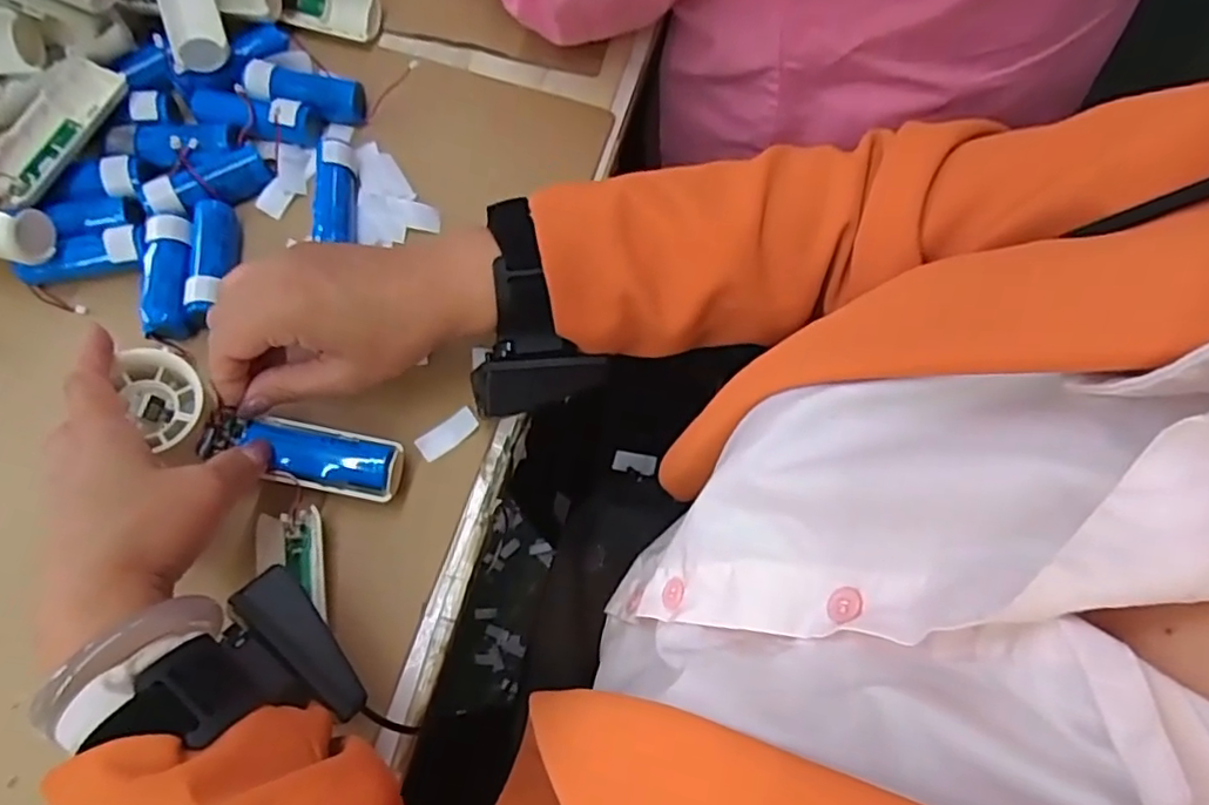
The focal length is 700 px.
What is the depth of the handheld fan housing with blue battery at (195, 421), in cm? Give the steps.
Edge pixels: (119, 376), (397, 494)
Physical span ≈ 15.4 cm
Span in the image = √((397 - 119)² + (494 - 376)²) = 302 px
Distance from the camera = focal length × physical span / span in the image = 700 × 15.4 / 302 = 35.7 cm
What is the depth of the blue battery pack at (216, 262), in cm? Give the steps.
Edge pixels: (215, 199), (203, 326)
Physical span ≈ 7.2 cm
Span in the image = √((215 - 203)² + (326 - 199)²) = 128 px
Distance from the camera = focal length × physical span / span in the image = 700 × 7.2 / 128 = 39.4 cm
